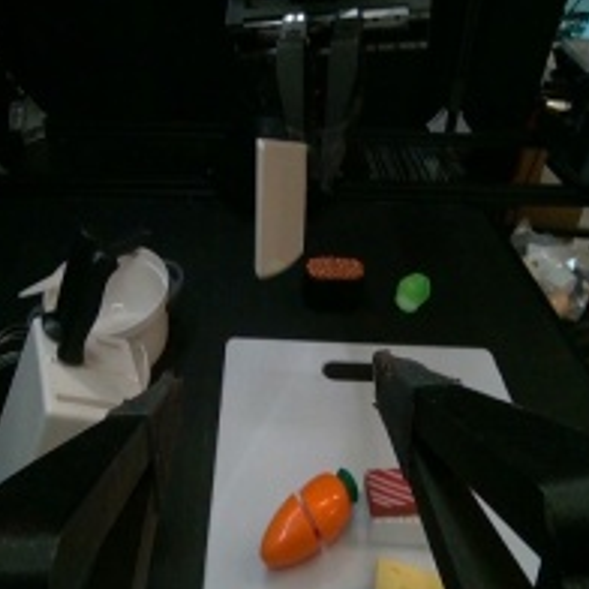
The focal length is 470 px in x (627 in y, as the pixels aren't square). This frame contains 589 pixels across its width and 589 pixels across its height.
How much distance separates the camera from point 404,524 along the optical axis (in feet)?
1.176

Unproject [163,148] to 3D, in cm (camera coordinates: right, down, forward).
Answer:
(-23.0, -19.2, 82.2)

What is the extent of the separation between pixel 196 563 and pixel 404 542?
15.7 centimetres

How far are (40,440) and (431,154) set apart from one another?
0.743 meters

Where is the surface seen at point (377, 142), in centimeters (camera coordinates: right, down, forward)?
(14.5, -20.0, 84.3)

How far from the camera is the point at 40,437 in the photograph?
0.253m

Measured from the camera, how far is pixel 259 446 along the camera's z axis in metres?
0.419

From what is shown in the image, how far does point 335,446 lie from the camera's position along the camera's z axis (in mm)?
428

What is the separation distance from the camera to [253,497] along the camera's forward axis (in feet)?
1.255

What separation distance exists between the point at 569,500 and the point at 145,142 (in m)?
0.835

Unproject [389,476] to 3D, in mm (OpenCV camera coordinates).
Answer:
(75, 108, 375)

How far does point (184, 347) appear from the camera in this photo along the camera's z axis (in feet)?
1.667

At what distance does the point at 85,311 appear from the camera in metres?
0.271

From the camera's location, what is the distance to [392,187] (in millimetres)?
766

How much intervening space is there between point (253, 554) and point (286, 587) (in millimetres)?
31

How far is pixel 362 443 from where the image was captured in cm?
43.2
